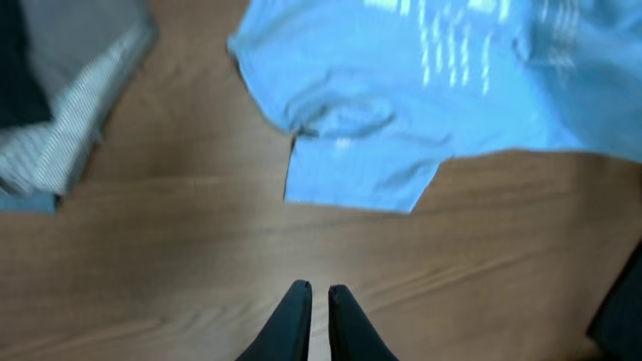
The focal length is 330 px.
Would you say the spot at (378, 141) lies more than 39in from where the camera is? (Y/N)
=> N
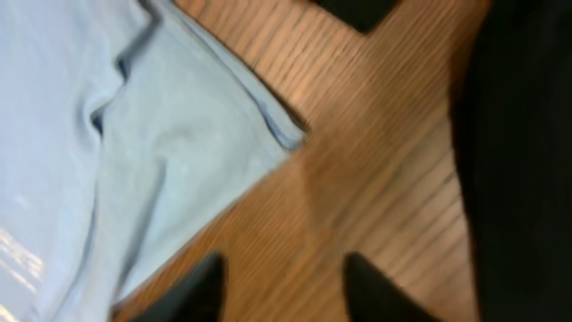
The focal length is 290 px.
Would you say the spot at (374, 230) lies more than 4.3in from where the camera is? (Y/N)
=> Y
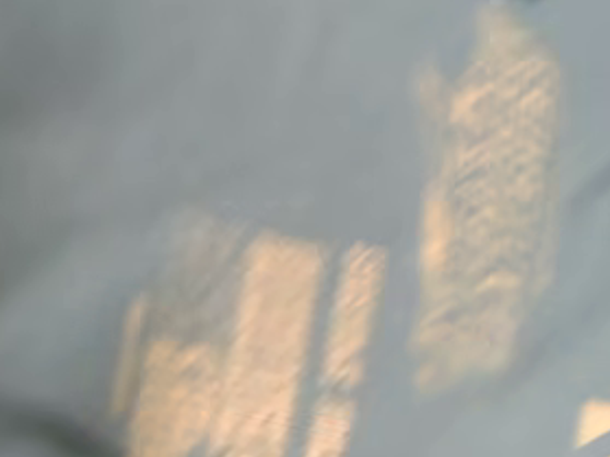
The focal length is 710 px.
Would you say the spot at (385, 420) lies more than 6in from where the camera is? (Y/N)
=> Y
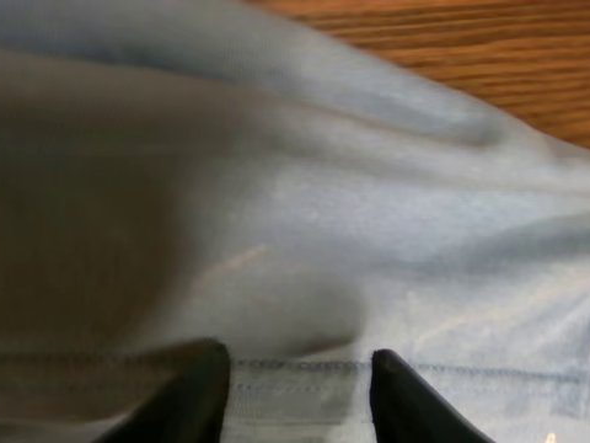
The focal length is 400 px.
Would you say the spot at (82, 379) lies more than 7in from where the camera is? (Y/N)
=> N
